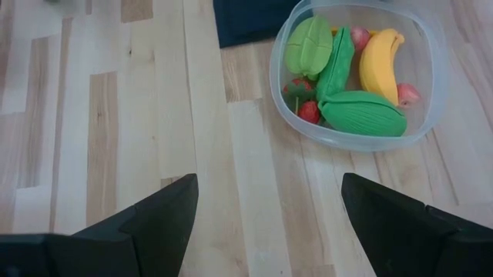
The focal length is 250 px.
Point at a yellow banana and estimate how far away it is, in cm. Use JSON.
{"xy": [383, 61], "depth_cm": 26.9}
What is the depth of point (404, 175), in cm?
27.4
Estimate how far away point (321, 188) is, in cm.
27.7
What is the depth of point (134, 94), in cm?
32.1
